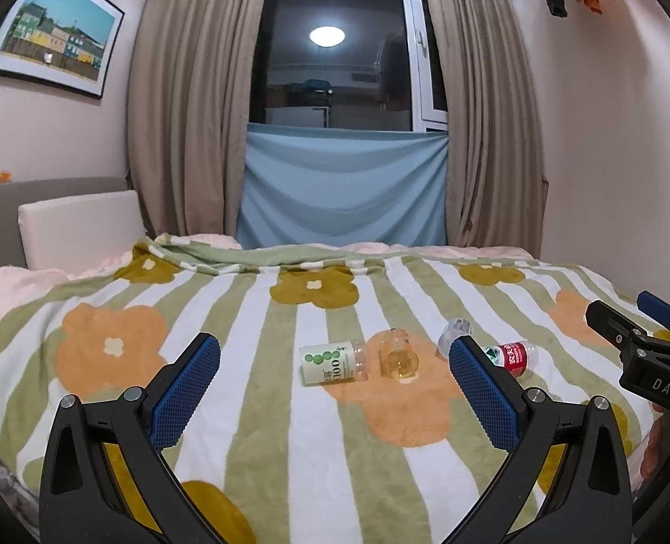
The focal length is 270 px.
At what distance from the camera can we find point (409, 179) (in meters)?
1.29

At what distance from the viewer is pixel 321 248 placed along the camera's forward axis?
0.93m

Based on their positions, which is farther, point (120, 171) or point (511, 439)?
point (120, 171)

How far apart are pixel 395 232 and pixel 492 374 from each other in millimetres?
1321

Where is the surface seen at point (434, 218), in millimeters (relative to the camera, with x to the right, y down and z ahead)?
(518, -276, 1345)

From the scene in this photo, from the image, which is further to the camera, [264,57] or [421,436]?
[264,57]

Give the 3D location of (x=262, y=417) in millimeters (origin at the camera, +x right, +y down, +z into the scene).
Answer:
(-97, 196, 323)

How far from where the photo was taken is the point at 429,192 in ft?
4.29

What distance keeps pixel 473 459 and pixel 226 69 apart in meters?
1.41

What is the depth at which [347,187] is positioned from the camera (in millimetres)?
1257

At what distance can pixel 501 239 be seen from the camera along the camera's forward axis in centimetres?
126.1

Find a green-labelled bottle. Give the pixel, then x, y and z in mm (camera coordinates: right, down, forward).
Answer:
[334, 363], at (-1, 137, 394)

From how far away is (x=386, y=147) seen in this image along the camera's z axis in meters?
1.22

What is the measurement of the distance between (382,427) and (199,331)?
39.9cm

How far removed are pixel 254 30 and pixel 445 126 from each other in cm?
106.6

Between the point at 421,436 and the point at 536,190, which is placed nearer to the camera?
the point at 421,436

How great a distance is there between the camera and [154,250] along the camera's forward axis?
0.74m

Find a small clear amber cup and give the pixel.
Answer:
[399, 358]

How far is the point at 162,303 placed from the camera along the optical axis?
1.785 feet
